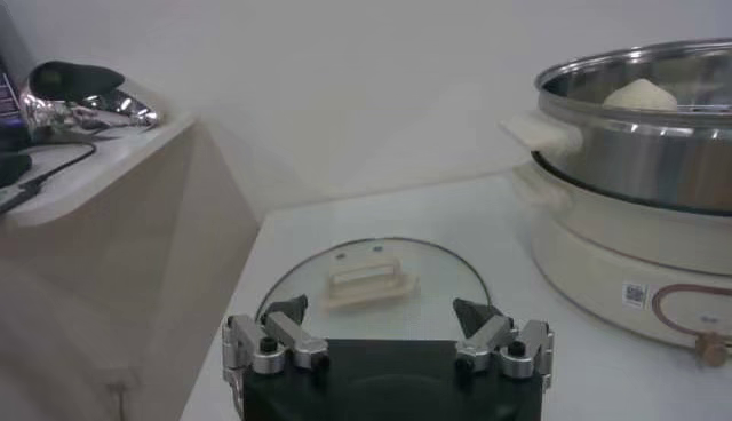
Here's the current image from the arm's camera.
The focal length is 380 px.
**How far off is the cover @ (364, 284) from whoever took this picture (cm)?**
The depth is 44.1 centimeters.

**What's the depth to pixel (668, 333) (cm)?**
33.1 centimeters, roughly.

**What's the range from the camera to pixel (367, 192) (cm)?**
Looks like 71.7 centimeters.

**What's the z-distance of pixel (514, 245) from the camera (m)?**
Depth: 0.514 meters.

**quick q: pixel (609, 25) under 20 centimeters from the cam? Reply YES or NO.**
NO

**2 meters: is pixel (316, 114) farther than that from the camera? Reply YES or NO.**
NO

